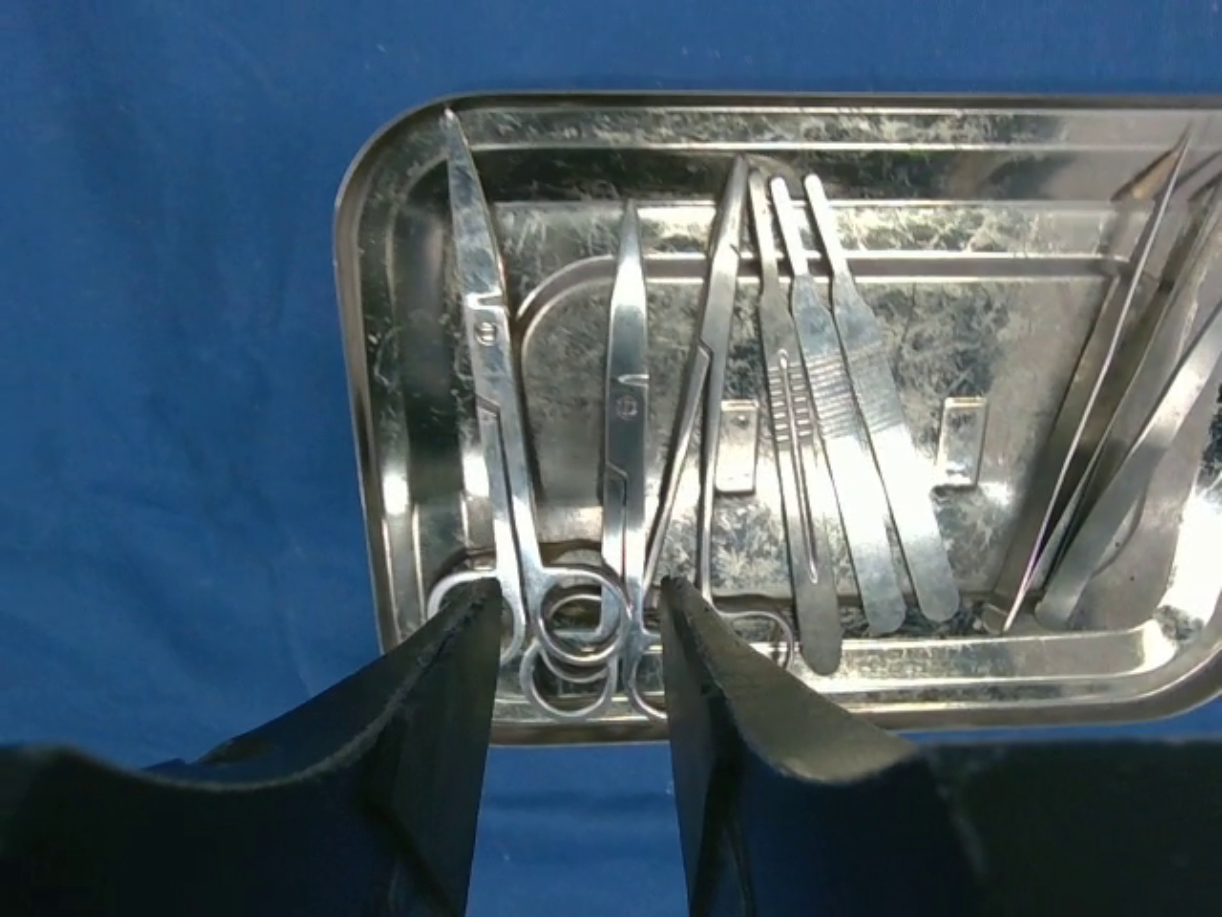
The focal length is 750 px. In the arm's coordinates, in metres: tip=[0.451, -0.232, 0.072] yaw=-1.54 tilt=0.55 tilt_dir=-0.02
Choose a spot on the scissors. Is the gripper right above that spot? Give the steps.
Scissors: pixel (527, 581)
Where the gripper would land: (583, 505)
Offset right in the image ≈ -0.015 m
Offset up in the image ≈ -0.022 m
Image right, in the arm's axes = (cos(yaw), sin(yaw)) = (cos(-1.54), sin(-1.54)) = (0.031, -1.000)
Image up, in the arm's axes = (-sin(yaw), cos(yaw)) = (1.000, 0.031)
Move = offset right * image right + offset up * image up = -0.015 * (0.031, -1.000) + (-0.022) * (1.000, 0.031) = (-0.022, 0.014) m
Target = tip + move = (0.451, -0.232) + (-0.022, 0.014) = (0.429, -0.218) m
Length of the move = sqrt((-0.022)^2 + 0.014^2) = 0.026 m
Lined up (within 0.02 m)? 0.026 >= 0.02, so no
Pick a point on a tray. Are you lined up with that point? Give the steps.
Tray: pixel (990, 214)
Where the gripper would land: (583, 505)
Offset right in the image ≈ 0.098 m
Offset up in the image ≈ 0.073 m
Image right, in the arm's axes = (cos(yaw), sin(yaw)) = (cos(-1.54), sin(-1.54)) = (0.031, -1.000)
Image up, in the arm's axes = (-sin(yaw), cos(yaw)) = (1.000, 0.031)
Move = offset right * image right + offset up * image up = 0.098 * (0.031, -1.000) + 0.073 * (1.000, 0.031) = (0.076, -0.096) m
Target = tip + move = (0.451, -0.232) + (0.076, -0.096) = (0.527, -0.328) m
Length of the move = sqrt(0.076^2 + (-0.096)^2) = 0.122 m
Lined up (within 0.02 m)? 0.122 >= 0.02, so no
